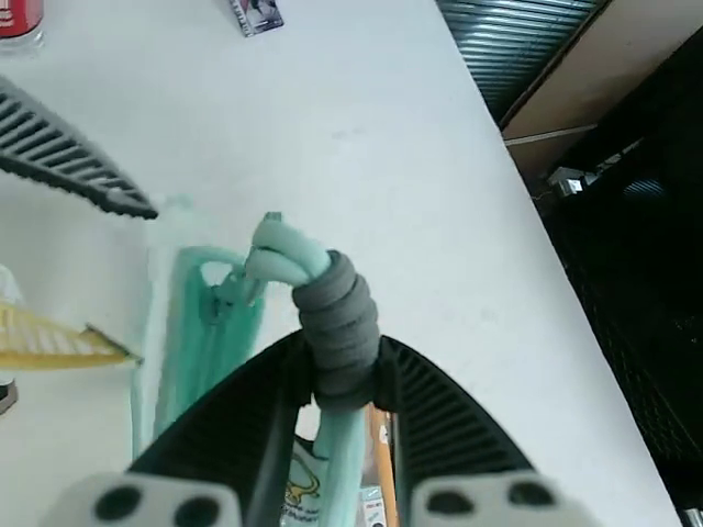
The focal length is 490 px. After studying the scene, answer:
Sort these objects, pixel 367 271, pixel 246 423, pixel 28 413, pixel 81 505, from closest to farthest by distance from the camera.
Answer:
pixel 81 505 → pixel 246 423 → pixel 28 413 → pixel 367 271

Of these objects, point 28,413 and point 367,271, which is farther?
point 367,271

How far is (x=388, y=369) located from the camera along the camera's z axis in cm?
12.0

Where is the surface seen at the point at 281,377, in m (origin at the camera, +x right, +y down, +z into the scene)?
(-0.018, 0.026, 0.113)

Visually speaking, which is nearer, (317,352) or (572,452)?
(317,352)

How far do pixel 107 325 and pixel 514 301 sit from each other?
1.205 feet

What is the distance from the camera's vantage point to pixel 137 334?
340 millimetres

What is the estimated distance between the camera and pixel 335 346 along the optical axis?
117 mm

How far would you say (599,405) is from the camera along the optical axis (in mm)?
505

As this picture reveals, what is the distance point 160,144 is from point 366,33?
0.272m

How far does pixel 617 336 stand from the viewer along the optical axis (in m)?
0.735

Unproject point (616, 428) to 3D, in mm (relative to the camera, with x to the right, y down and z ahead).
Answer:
(259, 168, 505)

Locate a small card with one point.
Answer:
(255,14)

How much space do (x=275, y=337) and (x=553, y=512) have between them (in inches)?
12.96

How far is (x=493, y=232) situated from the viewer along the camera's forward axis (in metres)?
0.524

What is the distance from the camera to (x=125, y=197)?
149 mm

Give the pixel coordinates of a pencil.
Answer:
(381, 440)

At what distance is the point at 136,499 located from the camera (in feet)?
0.235
